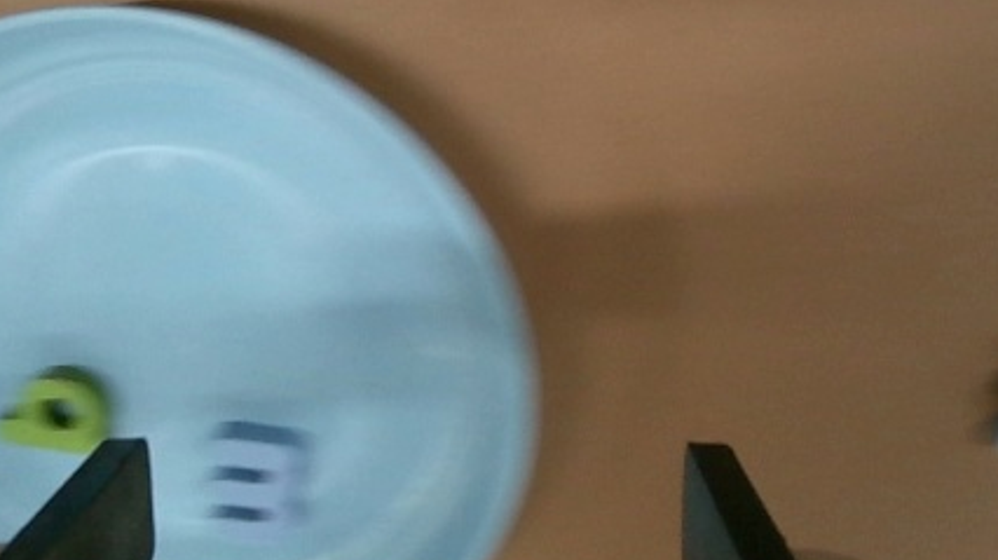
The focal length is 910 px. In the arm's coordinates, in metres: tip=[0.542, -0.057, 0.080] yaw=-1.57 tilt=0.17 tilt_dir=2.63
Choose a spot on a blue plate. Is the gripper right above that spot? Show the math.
Blue plate: at (134, 197)
Where the gripper would land: (457, 322)
Error right in the picture ≈ -0.087 m
Error up in the picture ≈ 0.032 m
Picture right, in the arm's axes = (cos(yaw), sin(yaw)) = (cos(-1.57), sin(-1.57)) = (0.001, -1.000)
Picture up, in the arm's axes = (-sin(yaw), cos(yaw)) = (1.000, 0.001)
Move = error right × picture right + error up × picture up = -0.087 × (0.001, -1.000) + 0.032 × (1.000, 0.001) = (0.032, 0.087) m
New position = tip + move = (0.542, -0.057) + (0.032, 0.087) = (0.574, 0.030) m
Length of the move = √(0.032² + 0.087²) = 0.093 m
Lined up (within 0.02 m)? 0.093 ≥ 0.02, so no
